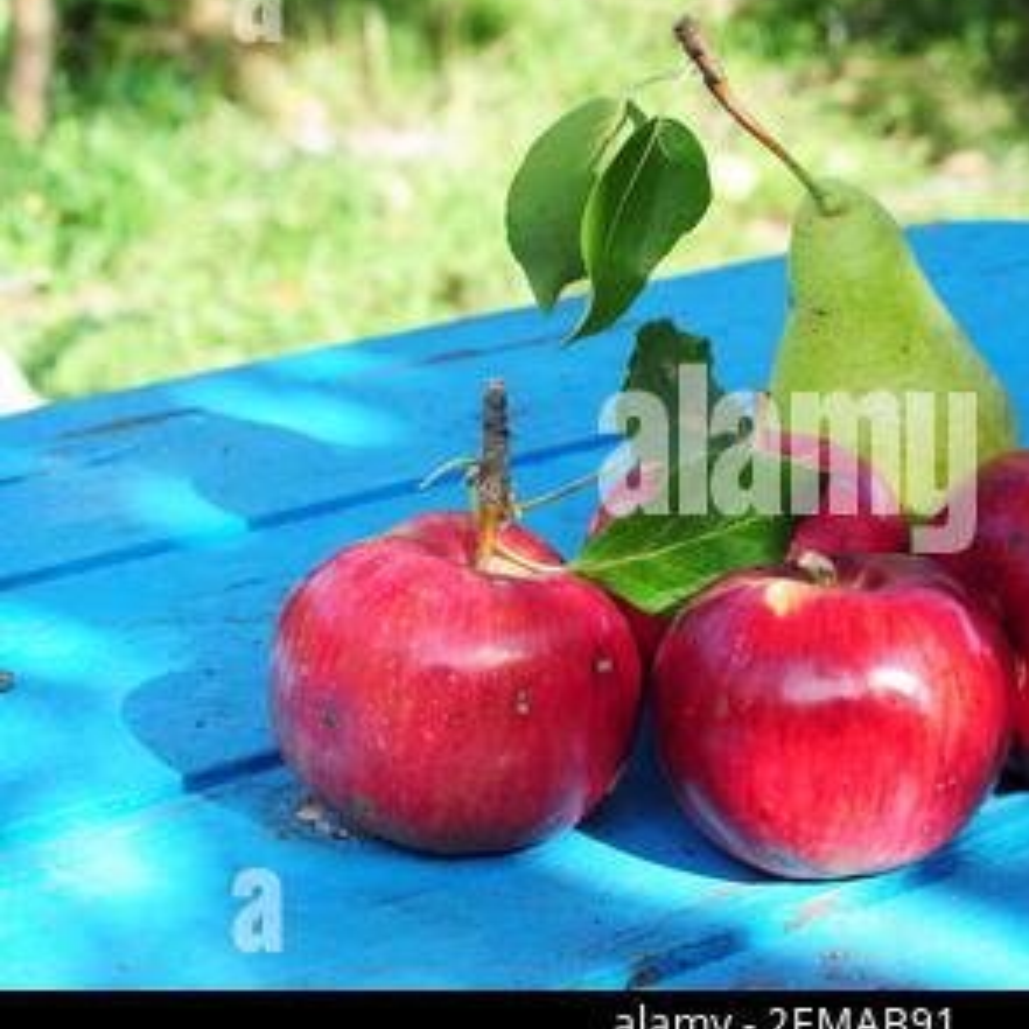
Question: So how far away from us is the red apple at pixel 453,687 in this picture?
Answer: 30.3 inches

Question: So how far away from us is the pear stem at pixel 740,113 in this picture?
Answer: 31.3 inches

Question: So how far away from us is the green leaf at pixel 638,215 in this picture?
Answer: 32.1 inches

Question: So how far away from us is the green pear at pixel 869,334 in this picture?
Answer: 35.0 inches

Question: Is the red apple at pixel 453,687 small enough across to fit a 7 inches opening?
Answer: yes

Question: Figure out the length of the pear stem at pixel 740,113.
Answer: 2.0 inches

Question: Length of the green leaf at pixel 638,215 (longest side)?
Answer: 2.0 inches

